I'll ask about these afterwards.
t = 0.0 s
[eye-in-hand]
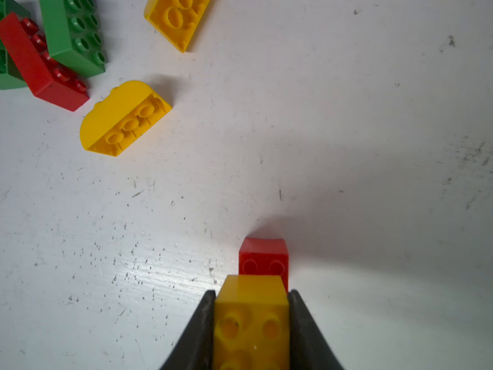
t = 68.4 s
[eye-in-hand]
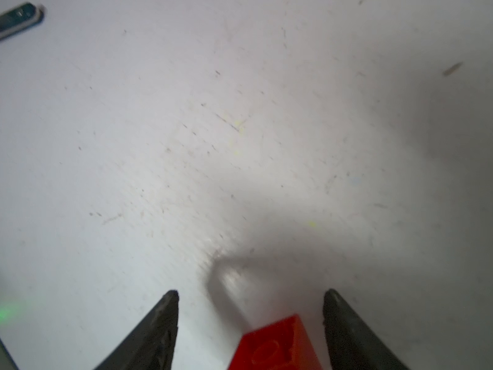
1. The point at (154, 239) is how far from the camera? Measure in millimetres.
122 millimetres
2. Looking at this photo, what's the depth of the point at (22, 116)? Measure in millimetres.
159 millimetres
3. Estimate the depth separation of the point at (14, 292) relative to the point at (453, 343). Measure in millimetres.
67 millimetres
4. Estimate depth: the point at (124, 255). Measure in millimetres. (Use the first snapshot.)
181 millimetres
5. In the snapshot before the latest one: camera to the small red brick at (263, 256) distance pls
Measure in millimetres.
130 millimetres
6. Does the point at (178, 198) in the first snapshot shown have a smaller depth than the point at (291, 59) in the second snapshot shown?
no
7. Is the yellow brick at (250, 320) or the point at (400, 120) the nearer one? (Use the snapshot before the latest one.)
the yellow brick at (250, 320)
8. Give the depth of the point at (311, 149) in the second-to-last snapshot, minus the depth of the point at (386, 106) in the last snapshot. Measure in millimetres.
73 millimetres
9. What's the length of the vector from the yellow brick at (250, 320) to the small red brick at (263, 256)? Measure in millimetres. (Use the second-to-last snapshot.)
54 millimetres
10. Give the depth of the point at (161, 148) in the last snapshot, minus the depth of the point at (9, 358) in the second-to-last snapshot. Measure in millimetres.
-65 millimetres
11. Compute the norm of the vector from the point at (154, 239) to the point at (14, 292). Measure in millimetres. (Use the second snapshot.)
120 millimetres
